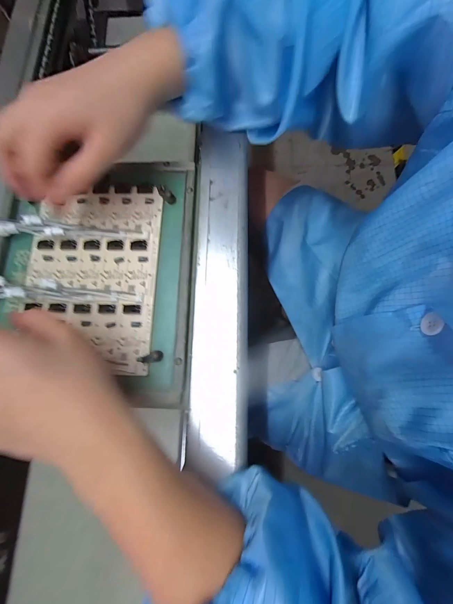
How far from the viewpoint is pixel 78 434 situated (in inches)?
6.23

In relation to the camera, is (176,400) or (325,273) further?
(325,273)

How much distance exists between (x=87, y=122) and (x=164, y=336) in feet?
0.582

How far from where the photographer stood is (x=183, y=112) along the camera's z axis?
240 mm

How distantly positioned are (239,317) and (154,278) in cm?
9.4

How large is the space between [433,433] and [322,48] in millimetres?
339

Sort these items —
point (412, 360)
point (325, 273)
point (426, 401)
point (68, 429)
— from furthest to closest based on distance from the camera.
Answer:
1. point (325, 273)
2. point (412, 360)
3. point (426, 401)
4. point (68, 429)

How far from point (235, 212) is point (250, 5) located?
0.508 ft

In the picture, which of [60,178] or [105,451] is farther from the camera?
[60,178]

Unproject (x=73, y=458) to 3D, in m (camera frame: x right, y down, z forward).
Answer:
(-0.090, 0.092, 0.157)

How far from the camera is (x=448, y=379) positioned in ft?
0.617

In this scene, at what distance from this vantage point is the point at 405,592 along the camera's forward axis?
0.496 feet

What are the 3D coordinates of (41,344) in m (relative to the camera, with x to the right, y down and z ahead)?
(-0.117, 0.027, 0.168)

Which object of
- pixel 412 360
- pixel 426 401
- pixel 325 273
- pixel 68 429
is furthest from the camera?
pixel 325 273

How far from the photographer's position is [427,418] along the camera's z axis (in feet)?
0.659

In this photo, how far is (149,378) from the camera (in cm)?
23.9

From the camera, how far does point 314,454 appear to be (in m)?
0.406

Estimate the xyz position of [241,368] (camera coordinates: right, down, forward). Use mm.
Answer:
(13, 57, 229)

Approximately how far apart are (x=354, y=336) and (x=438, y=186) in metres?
0.158

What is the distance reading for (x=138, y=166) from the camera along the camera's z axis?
0.914 feet

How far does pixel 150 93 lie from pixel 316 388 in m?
0.403

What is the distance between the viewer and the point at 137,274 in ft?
0.862

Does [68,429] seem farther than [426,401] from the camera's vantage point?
No
